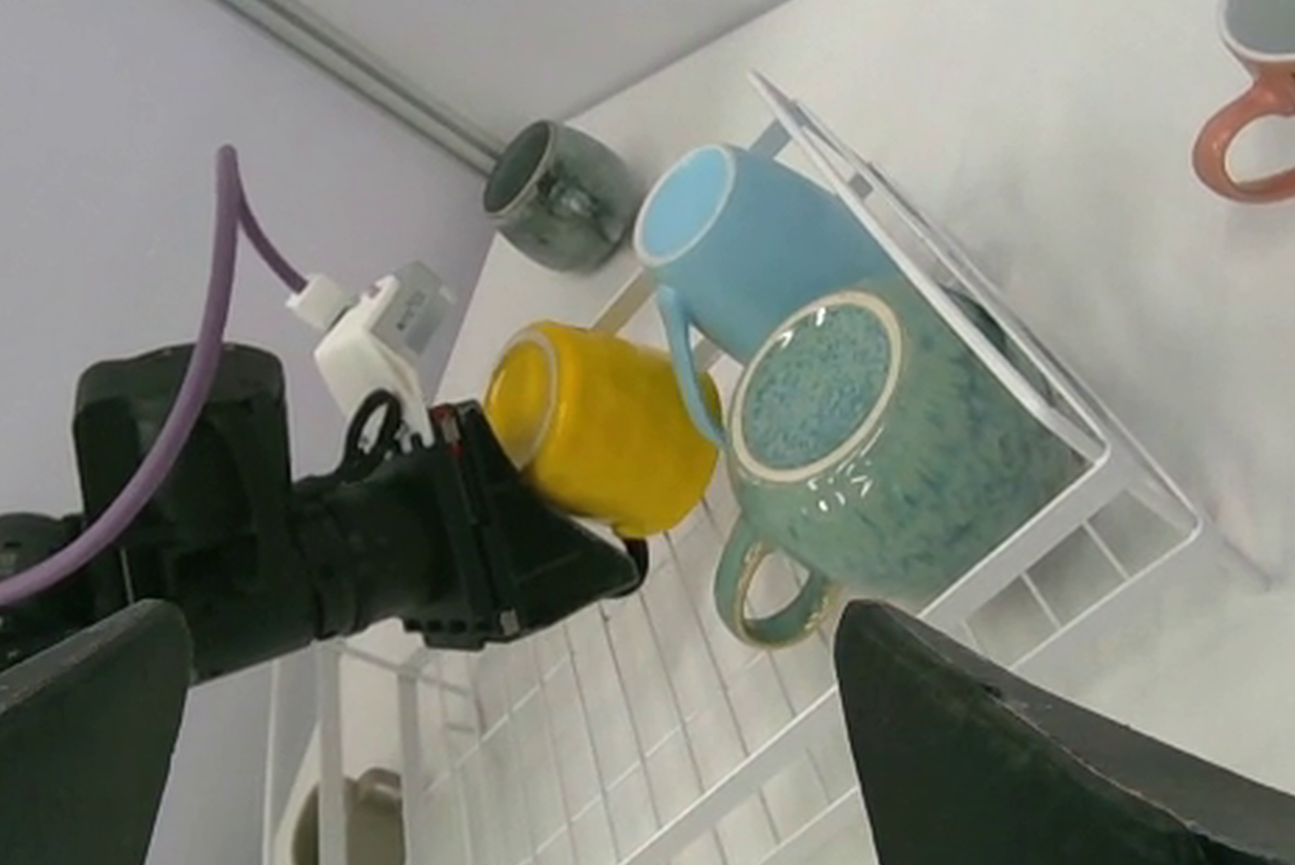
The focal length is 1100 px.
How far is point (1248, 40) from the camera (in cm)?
34.3
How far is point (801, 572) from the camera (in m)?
0.510
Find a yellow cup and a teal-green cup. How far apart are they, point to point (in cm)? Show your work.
Yellow cup: at (588, 418), depth ≈ 46.2 cm
Teal-green cup: at (888, 463), depth ≈ 33.4 cm
Difference across the image ≈ 8.8 cm
Depth difference = 46.2 - 33.4 = 12.8 cm
Total distance = √(difference across the image² + depth difference²) = √(8.8² + 12.8²) = 15.5 cm
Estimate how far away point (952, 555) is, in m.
0.348
